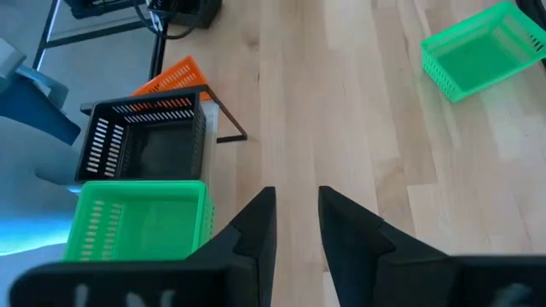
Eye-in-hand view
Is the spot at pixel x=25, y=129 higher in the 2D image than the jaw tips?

Yes.

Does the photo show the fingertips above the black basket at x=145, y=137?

No.

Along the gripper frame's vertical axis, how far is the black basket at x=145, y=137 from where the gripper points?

6.6 cm down.

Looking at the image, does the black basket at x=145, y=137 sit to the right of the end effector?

No.

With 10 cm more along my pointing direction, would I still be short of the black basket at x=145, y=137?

Yes.

